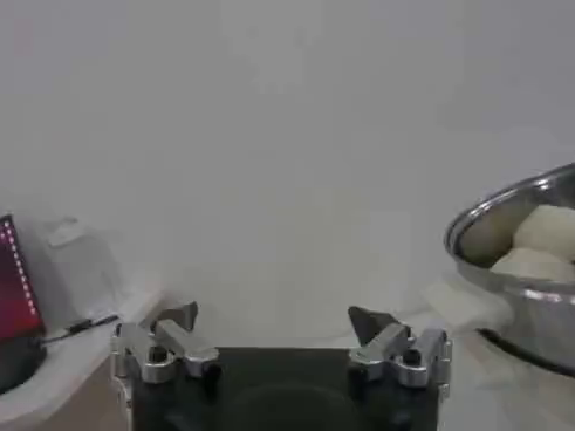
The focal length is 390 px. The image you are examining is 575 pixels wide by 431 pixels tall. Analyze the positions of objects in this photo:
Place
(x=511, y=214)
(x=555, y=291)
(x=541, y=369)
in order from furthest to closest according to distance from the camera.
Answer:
(x=511, y=214) > (x=541, y=369) > (x=555, y=291)

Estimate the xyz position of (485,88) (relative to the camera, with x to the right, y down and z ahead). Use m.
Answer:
(0.305, -0.197, 0.624)

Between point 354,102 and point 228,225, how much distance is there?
12.35 inches

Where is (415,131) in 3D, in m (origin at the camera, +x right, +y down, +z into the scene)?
(0.208, -0.138, 0.654)

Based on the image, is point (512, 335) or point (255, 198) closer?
point (512, 335)

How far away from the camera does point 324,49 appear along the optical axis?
0.64 metres

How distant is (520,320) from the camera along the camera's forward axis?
0.969ft

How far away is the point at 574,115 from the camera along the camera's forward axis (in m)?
0.61

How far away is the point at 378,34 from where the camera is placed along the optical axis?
62.5 centimetres

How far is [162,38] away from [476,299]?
2.085ft

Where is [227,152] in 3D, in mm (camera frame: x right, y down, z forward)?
(-111, -115, 701)

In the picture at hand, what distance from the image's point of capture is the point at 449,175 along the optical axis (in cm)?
66.3

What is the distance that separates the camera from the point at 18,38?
0.70m

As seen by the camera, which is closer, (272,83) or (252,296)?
(272,83)

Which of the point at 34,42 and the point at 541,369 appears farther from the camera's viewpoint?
the point at 34,42

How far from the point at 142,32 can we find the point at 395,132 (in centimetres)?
47.7

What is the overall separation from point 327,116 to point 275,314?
38.7 cm

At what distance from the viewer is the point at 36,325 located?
75.5cm

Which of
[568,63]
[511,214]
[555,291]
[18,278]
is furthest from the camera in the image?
[18,278]

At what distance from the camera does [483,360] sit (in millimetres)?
345

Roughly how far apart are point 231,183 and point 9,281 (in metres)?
0.52

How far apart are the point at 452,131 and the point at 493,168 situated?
0.291 feet

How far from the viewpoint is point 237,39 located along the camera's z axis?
2.142ft
